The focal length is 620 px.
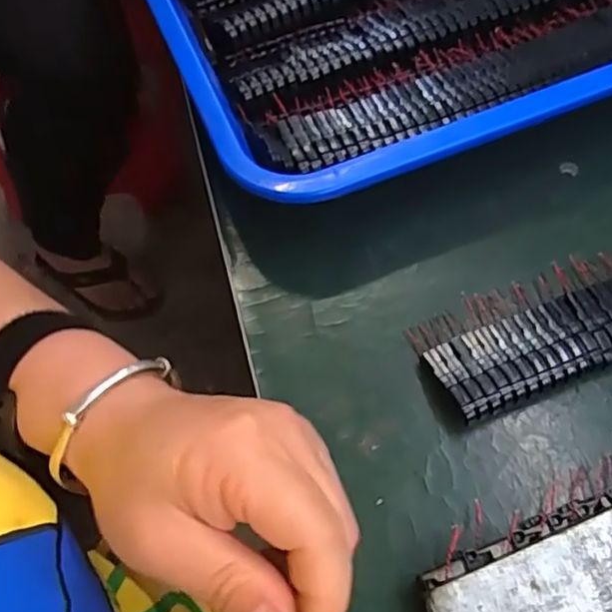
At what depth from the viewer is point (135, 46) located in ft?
3.627

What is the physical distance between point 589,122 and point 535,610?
26.8cm

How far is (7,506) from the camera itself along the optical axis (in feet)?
0.714

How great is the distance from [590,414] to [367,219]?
146mm

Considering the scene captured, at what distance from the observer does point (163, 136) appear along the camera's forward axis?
1298 millimetres

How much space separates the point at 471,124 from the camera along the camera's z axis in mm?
300

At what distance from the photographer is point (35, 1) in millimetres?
1014

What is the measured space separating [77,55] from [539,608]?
3.753 feet

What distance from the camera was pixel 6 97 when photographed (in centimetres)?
119.7

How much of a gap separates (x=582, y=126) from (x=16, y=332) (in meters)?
0.312

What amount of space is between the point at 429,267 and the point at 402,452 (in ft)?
0.318

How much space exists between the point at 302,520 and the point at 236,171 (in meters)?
0.177

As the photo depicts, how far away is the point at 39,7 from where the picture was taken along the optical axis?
1.026 meters

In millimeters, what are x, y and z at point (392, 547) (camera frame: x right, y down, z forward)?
(37, 103, 256)

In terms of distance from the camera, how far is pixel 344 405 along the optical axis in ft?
0.934

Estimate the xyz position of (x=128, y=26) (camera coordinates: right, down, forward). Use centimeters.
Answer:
(-28.4, -45.0, 106.2)

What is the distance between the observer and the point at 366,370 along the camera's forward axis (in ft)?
0.958

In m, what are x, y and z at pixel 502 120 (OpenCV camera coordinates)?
(0.095, -0.088, 0.301)
